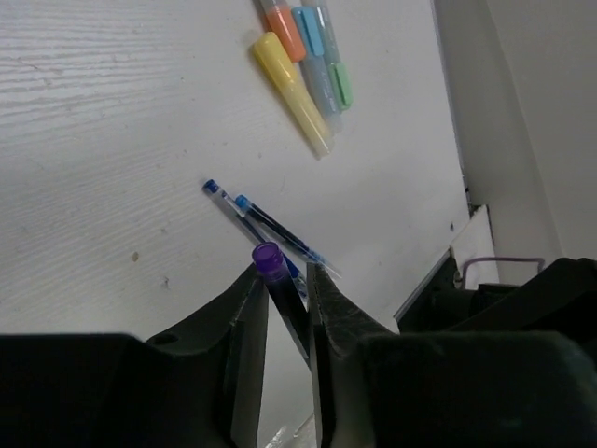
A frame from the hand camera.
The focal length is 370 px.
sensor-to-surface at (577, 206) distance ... 63.4 cm
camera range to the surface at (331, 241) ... 36.9 cm
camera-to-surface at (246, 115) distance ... 29.5 cm
